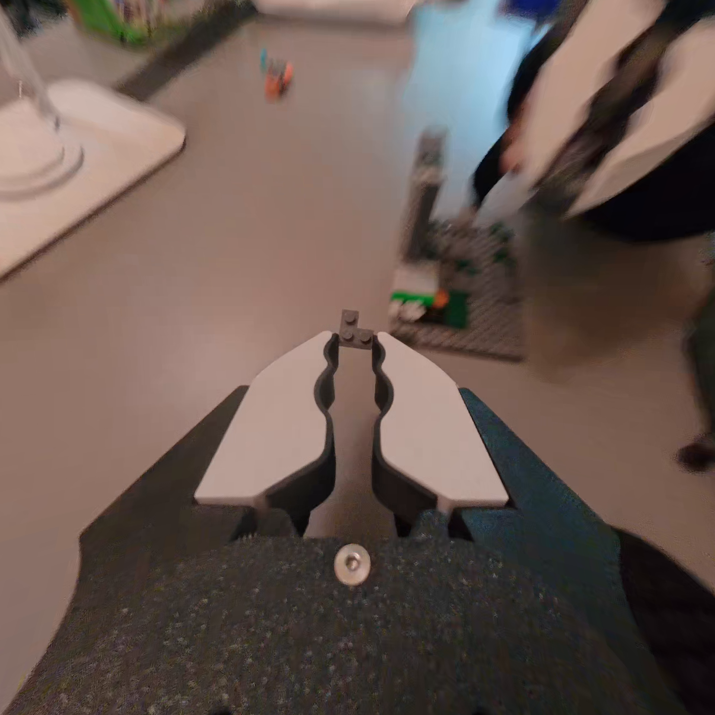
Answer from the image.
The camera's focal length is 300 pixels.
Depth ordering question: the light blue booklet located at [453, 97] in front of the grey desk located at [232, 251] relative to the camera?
no
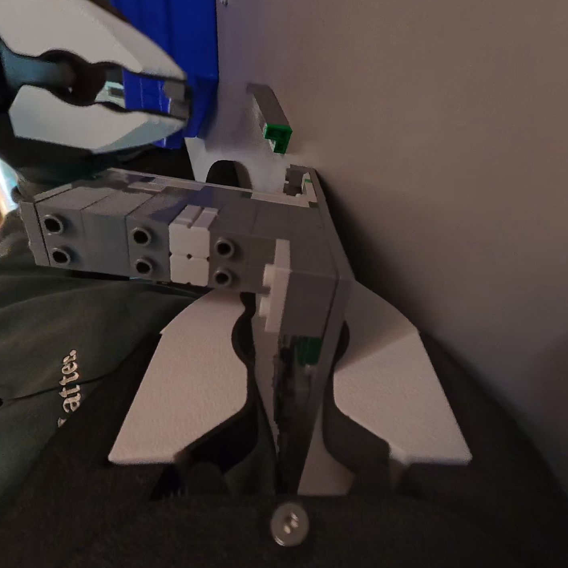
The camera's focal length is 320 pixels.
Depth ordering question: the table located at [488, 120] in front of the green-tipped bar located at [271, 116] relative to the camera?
yes
